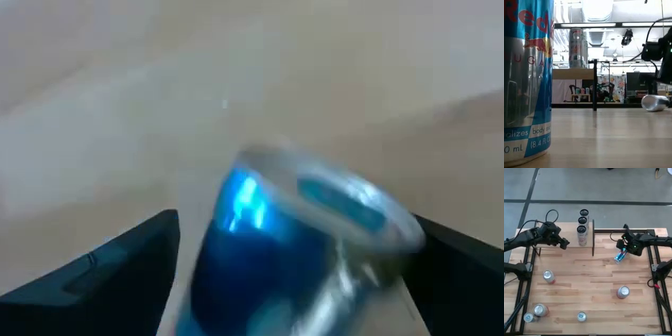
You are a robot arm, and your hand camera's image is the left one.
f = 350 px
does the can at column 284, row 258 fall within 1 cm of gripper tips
no
